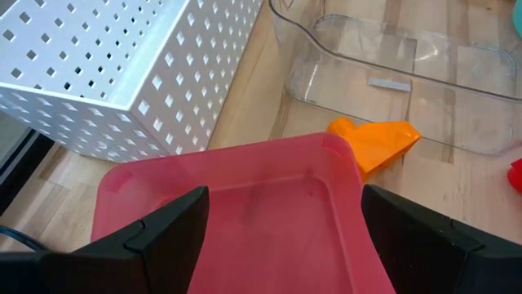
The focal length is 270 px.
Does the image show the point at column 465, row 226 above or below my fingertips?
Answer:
Below.
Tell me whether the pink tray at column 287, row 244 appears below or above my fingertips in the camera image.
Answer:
Below.
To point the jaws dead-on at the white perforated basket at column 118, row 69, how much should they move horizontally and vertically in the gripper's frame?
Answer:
Left by 18.5cm, up by 3.9cm.
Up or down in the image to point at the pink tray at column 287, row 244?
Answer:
Down.
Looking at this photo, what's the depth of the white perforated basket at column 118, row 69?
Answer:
31.5cm.
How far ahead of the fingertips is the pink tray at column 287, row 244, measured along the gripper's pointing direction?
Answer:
8.7cm.
